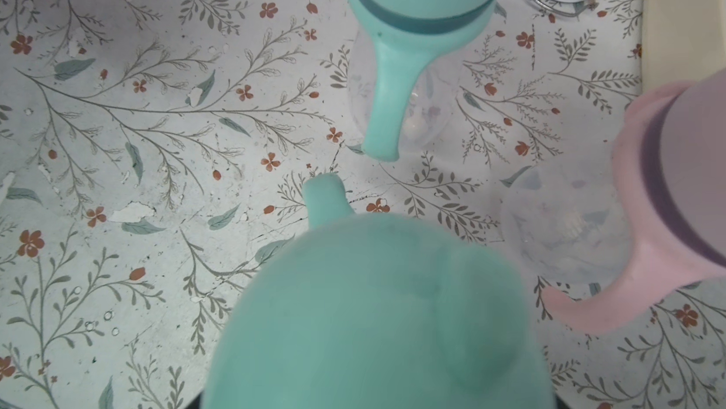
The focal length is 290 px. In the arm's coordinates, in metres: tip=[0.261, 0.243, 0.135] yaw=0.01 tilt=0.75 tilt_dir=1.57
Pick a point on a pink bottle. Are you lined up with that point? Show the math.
Pink bottle: pixel (705, 145)
Spot straight below the gripper: (376, 322)
Offset right in the picture: about 0.106 m
Offset up in the picture: about 0.064 m
Picture right, in the arm's axes = (cos(yaw), sin(yaw)) = (cos(0.01), sin(0.01)) = (1.000, 0.010)
Picture up, in the arm's axes = (-sin(yaw), cos(yaw)) = (-0.010, 1.000)
Move = offset right * picture right + offset up * picture up = 0.106 * (1.000, 0.010) + 0.064 * (-0.010, 1.000) = (0.105, 0.065) m
Target = tip + move = (0.261, 0.243) + (0.105, 0.065) = (0.366, 0.308) m
Distance to move = sqrt(0.105^2 + 0.065^2) = 0.123 m
Lined up (within 0.02 m)? 0.123 >= 0.02, so no
